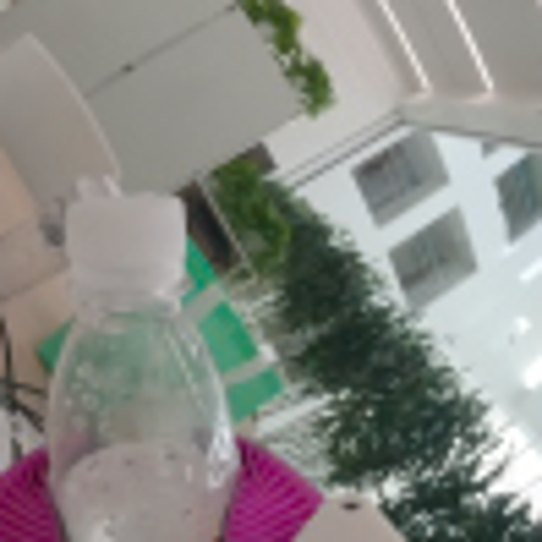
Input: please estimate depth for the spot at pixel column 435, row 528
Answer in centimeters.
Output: 213.5 cm
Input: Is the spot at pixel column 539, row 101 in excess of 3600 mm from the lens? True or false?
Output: True
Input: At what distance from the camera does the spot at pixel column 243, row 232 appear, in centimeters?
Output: 302.4 cm
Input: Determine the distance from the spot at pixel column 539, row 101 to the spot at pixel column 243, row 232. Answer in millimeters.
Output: 4293 mm
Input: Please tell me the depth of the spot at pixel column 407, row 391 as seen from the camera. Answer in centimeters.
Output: 287.4 cm
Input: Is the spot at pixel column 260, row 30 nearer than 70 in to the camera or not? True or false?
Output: False
